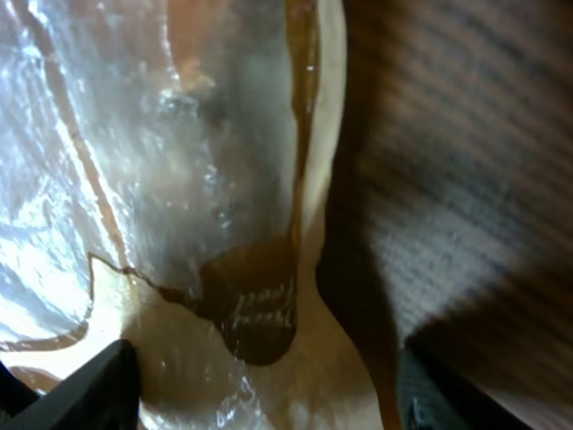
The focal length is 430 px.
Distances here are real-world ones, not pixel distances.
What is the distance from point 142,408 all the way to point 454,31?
0.296ft

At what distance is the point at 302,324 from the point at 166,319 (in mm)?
28

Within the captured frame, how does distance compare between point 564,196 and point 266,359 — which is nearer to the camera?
point 564,196

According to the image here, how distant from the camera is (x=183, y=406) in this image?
91mm

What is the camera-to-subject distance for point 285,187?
0.078 meters

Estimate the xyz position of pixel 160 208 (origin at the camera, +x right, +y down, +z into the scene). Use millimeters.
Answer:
(-25, -1, 84)

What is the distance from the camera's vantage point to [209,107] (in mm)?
73

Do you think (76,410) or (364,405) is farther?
(364,405)

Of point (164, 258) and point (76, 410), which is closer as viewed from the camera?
point (76, 410)

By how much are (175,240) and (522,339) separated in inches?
2.69

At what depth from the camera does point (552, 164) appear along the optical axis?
64 mm

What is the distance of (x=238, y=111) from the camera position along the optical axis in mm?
73

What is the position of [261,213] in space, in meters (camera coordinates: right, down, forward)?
(-0.005, 0.000, 0.079)

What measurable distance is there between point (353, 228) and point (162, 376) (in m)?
0.051

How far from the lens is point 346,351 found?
0.091 m

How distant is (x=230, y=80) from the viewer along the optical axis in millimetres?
71

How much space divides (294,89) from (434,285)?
1.83 inches

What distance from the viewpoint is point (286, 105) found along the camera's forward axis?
72 mm

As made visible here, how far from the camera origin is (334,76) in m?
0.071

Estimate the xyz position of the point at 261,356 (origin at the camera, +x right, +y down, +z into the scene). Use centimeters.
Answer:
(-0.5, 2.9, 8.8)

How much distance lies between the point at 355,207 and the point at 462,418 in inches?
1.59
